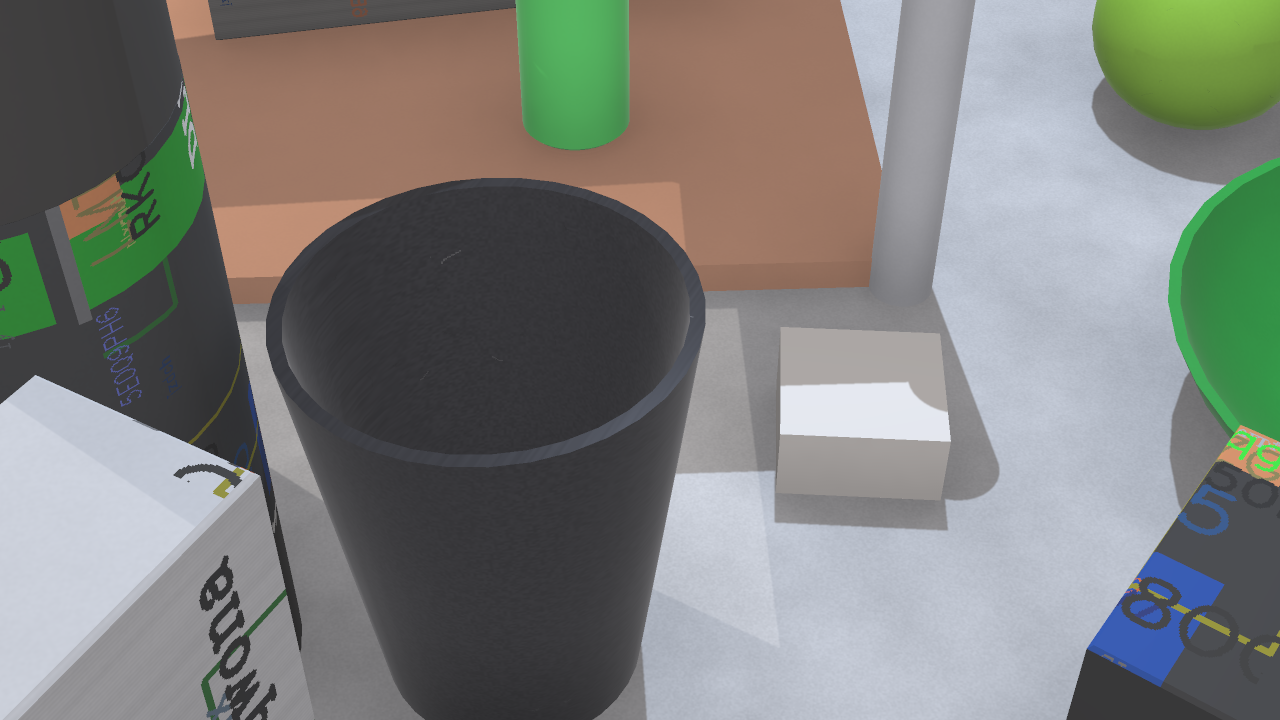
Please tell me the depth of the cup at (487, 371) as seen from the camera. (Unit: inches)
Answer:
14.8
How far do you reckon the block at (861, 414) is from the surface at (262, 143), in inches?
Answer:
8.4
In this image, which is closer: the surface at (1132, 46) or the block at (861, 414)?
Answer:
block at (861, 414)
checking depth order, the surface at (1213, 665) or the surface at (1017, 103) nearer the camera?
Answer:
surface at (1213, 665)
Is the surface at (125, 488) at a shallower depth than the surface at (589, 27)?
Answer:
Yes
Depth reading at the surface at (262, 143), in inches?
Answer:
20.3
how far is the surface at (804, 119) from the cup at (487, 371) in real life
(Unit: inches)
Answer:
7.4
Camera-to-surface at (804, 119) range, in inches?
Answer:
20.6
